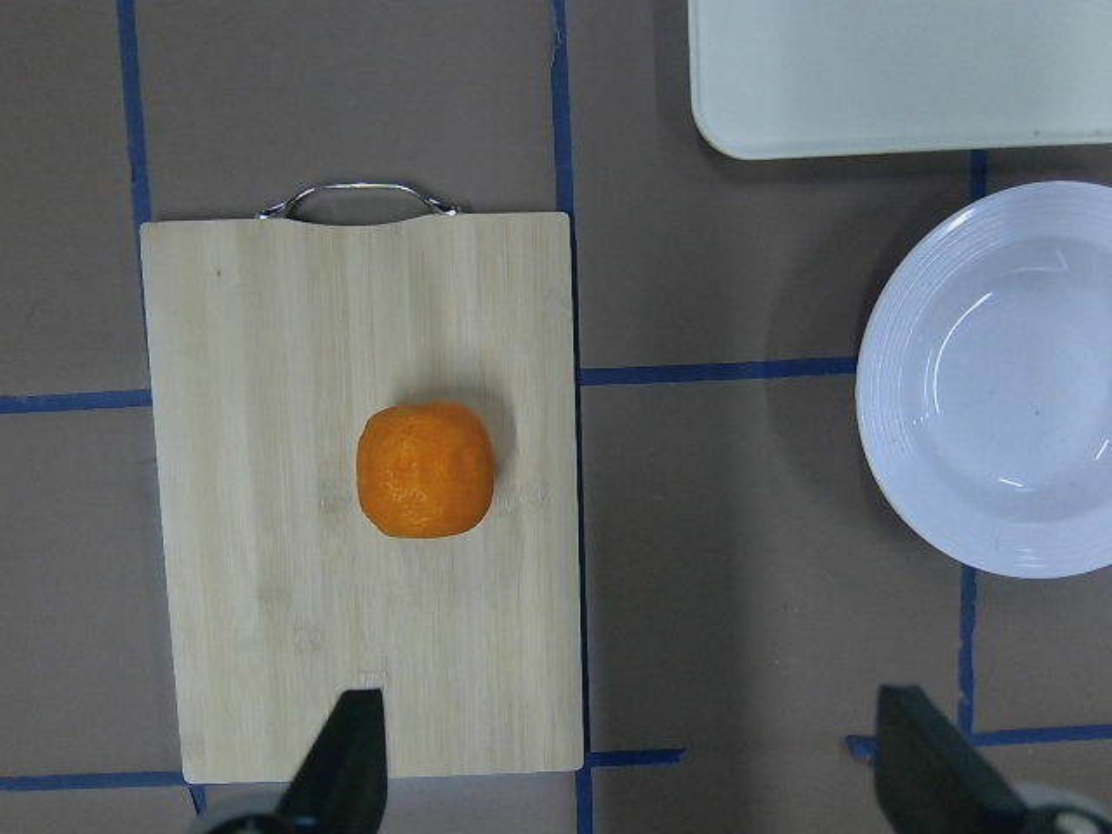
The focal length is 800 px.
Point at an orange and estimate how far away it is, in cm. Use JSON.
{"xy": [426, 456], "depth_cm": 41.4}
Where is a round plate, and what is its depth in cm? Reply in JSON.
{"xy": [986, 348], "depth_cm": 47.3}
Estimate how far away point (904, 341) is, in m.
0.451
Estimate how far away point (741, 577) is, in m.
0.490
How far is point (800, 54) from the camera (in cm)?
45.3
